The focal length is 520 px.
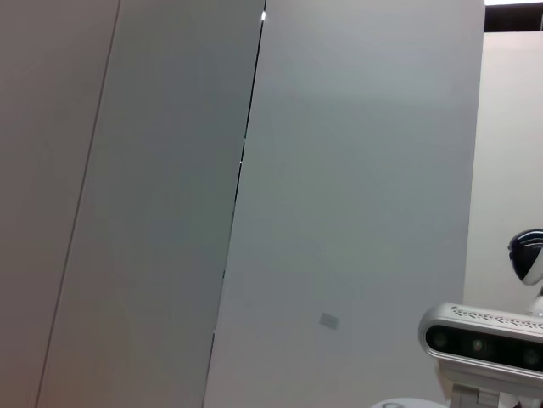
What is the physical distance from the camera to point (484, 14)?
2.922 ft

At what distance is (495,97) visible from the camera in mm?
2950

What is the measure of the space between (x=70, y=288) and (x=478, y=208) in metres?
2.624

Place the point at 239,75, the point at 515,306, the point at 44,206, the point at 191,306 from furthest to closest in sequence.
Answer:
the point at 515,306 → the point at 239,75 → the point at 191,306 → the point at 44,206

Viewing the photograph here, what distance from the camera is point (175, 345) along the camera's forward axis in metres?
0.769

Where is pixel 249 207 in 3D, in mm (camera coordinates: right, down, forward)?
(-29, 3, 929)

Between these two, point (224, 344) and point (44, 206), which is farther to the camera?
point (224, 344)

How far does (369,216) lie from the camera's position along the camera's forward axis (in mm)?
872

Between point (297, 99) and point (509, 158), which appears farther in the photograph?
point (509, 158)

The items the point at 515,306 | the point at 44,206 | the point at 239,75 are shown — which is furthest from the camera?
the point at 515,306

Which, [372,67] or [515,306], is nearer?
[372,67]

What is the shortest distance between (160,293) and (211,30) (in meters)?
0.409

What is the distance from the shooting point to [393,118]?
894 mm

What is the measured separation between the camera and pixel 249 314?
890mm

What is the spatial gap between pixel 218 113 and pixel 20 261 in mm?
441

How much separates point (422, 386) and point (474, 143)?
396mm

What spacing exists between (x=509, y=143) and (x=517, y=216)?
0.415 metres

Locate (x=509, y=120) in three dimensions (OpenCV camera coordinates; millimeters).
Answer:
(1349, -476, 2891)

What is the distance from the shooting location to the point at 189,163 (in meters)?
0.768

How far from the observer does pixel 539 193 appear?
9.002ft

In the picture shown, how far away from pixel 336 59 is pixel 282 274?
1.320ft

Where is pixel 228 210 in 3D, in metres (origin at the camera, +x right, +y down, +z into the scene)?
(-0.065, 0.007, 0.909)

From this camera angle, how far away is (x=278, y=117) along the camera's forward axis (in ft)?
3.117
